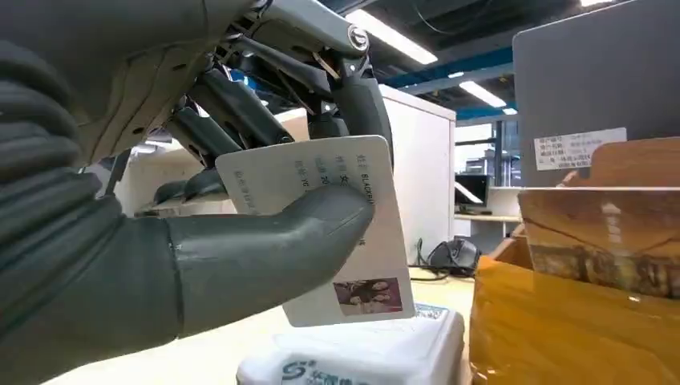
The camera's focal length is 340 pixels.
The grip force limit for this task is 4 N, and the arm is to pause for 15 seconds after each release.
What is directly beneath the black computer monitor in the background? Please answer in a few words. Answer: A desk
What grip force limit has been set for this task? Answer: The grip force limit for this task is 4 N.
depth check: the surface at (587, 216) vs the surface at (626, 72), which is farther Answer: The surface at (626, 72)
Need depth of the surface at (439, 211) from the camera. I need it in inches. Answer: 19.7 inches
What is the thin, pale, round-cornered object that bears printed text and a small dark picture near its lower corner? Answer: It is a printed card.
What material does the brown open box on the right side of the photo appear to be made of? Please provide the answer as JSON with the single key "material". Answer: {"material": "cardboard"}
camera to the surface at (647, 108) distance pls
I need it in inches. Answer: 9.4 inches
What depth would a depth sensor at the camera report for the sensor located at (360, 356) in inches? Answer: 5.8 inches
